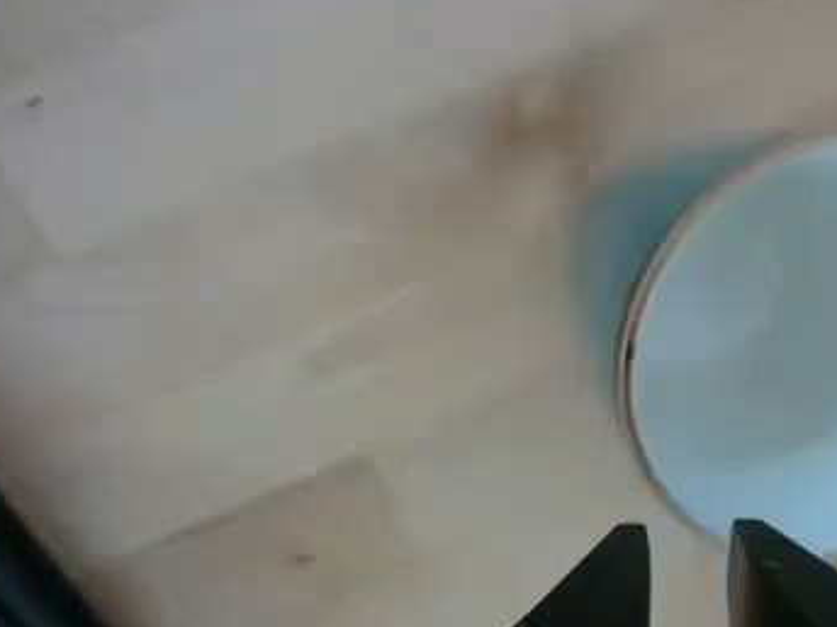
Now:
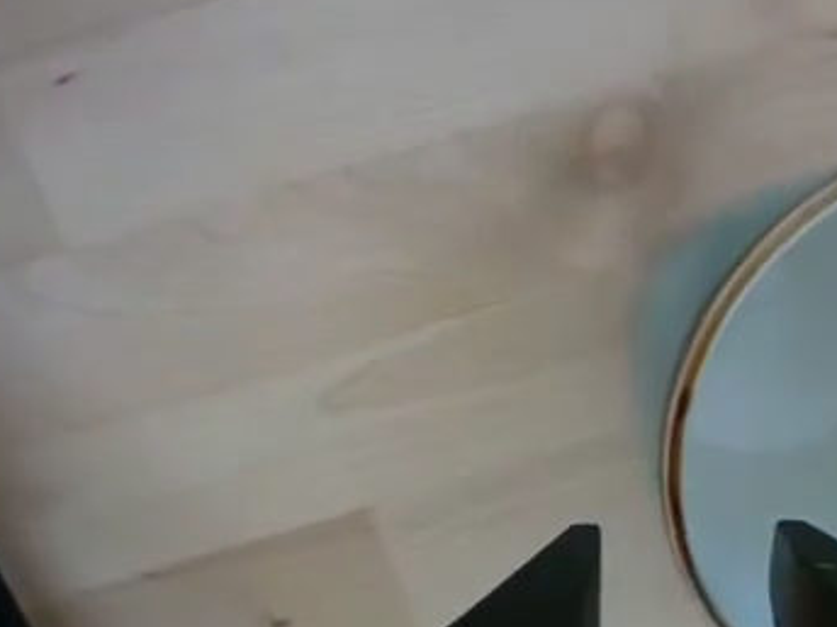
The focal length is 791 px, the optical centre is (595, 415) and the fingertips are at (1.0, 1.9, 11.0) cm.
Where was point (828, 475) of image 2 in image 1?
[746, 383]
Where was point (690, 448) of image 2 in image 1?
[637, 385]
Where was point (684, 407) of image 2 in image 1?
[631, 354]
